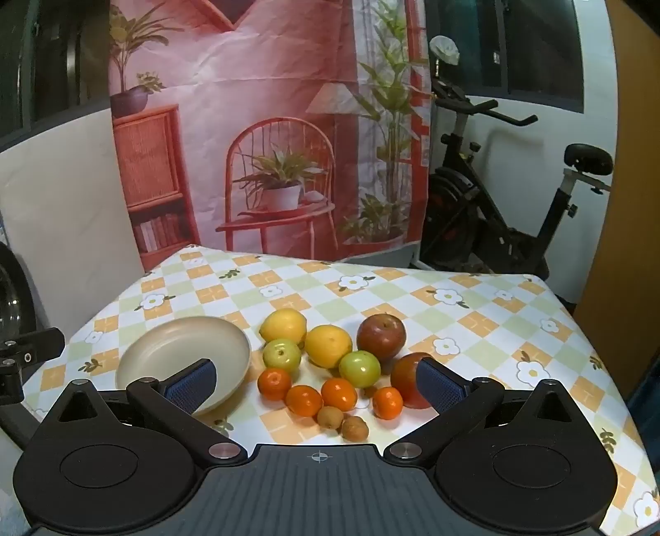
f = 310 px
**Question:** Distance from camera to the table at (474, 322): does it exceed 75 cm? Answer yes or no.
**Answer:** no

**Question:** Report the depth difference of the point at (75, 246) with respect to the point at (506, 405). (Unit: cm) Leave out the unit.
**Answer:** 92.0

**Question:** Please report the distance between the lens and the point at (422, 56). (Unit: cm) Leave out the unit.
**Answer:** 99.4

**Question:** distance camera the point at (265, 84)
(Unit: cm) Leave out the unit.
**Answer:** 83.1

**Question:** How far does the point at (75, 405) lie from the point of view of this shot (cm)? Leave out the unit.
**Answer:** 6.5

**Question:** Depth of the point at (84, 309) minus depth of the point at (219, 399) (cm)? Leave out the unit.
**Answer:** 79.8

